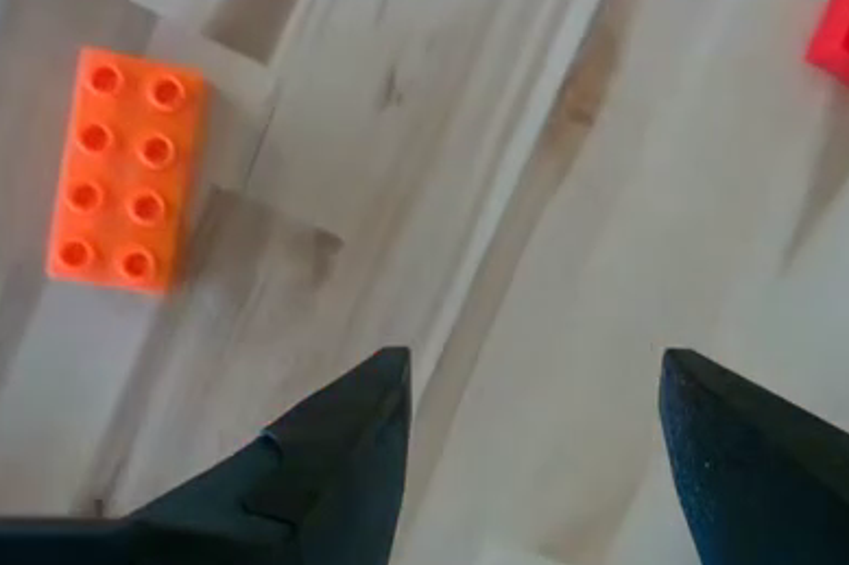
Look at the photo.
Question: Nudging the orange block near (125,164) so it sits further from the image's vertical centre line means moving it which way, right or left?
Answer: Left

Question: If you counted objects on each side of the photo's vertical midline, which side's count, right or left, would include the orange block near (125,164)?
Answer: Left

